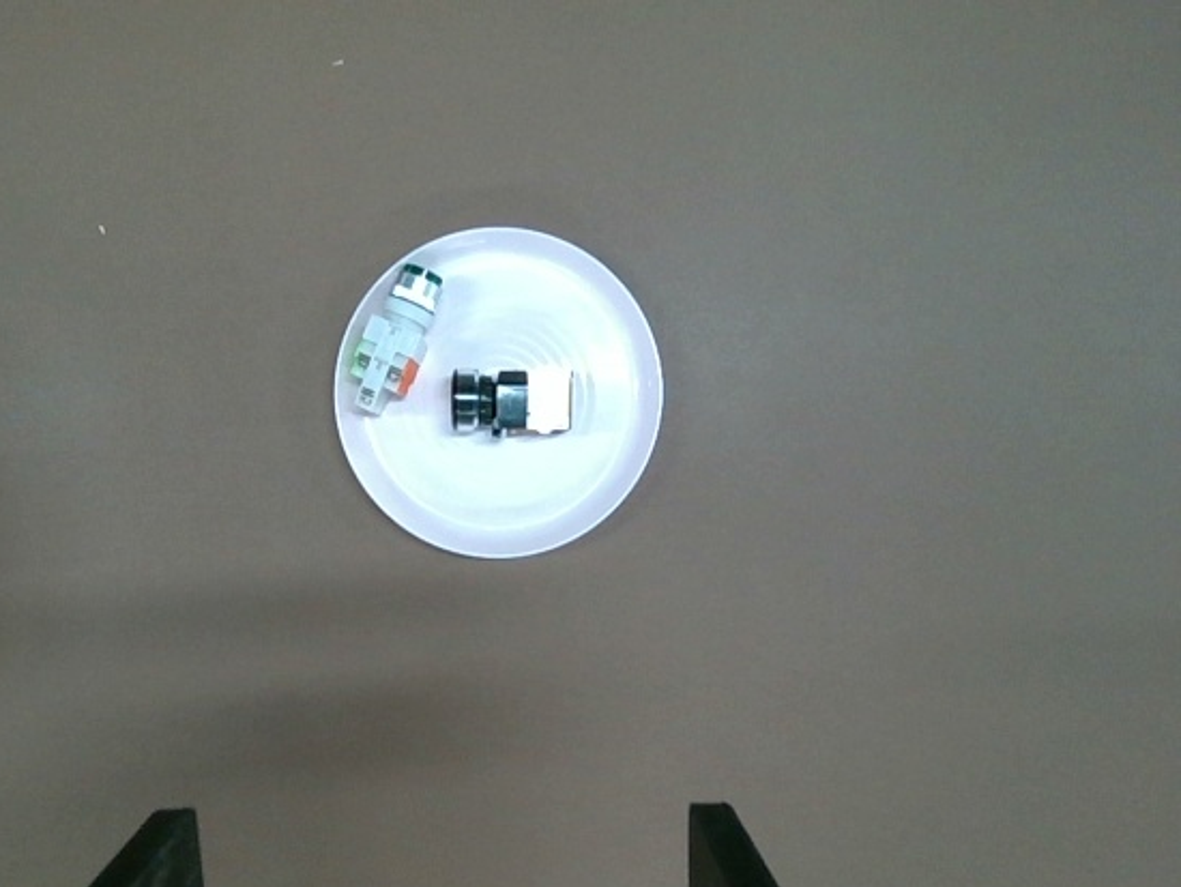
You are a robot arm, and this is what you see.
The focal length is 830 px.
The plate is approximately 185 mm in width.
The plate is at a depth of 486 mm.
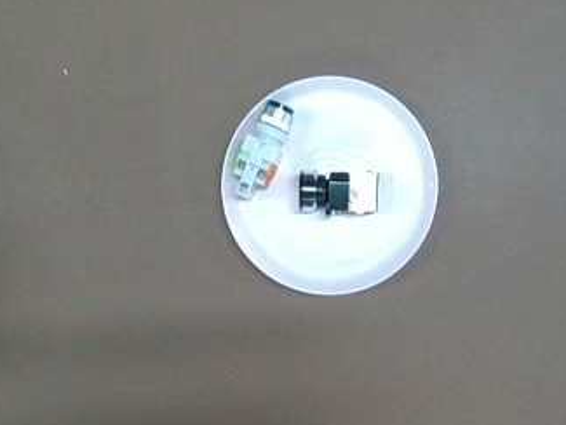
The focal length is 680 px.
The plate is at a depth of 596 mm.
